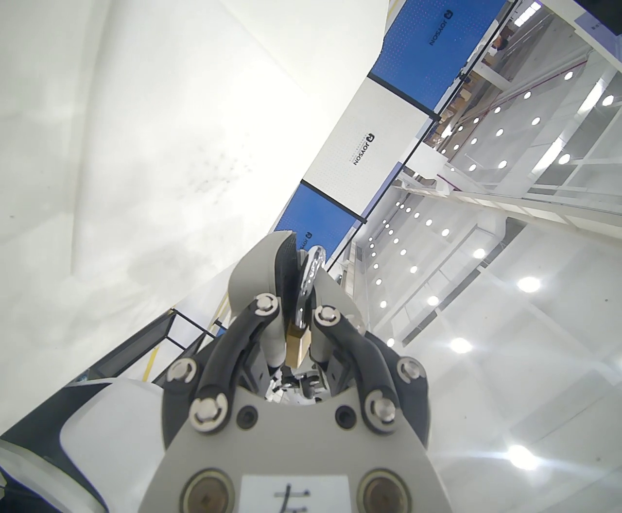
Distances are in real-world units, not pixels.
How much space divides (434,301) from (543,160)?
212.08 inches

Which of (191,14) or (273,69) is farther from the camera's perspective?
(273,69)

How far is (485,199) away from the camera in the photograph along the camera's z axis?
7474 millimetres

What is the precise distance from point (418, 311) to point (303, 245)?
6572 millimetres

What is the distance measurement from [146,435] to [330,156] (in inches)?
124.36

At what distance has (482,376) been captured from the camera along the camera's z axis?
5995 millimetres

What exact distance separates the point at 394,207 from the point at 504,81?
6637mm

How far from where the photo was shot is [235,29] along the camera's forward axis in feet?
0.476

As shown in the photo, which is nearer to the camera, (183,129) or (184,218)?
(183,129)

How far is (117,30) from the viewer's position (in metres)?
0.091

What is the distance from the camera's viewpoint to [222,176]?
25.7 centimetres

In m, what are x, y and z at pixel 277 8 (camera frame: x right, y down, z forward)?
(-0.019, -0.188, 0.163)

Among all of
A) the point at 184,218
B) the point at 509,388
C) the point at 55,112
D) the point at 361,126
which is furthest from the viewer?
the point at 509,388

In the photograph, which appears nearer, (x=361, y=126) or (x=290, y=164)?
(x=290, y=164)

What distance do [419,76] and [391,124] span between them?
54.9 cm

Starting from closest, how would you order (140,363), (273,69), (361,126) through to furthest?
(273,69), (140,363), (361,126)

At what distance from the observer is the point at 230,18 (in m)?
0.136

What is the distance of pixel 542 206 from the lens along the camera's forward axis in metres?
5.805

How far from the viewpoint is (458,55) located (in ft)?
7.563

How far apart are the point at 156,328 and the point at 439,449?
765.1cm

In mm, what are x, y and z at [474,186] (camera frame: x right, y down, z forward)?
(6216, -2599, 8193)

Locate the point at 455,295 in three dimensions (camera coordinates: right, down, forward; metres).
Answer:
(5.115, 1.251, 7.639)

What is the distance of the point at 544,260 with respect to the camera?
5885mm
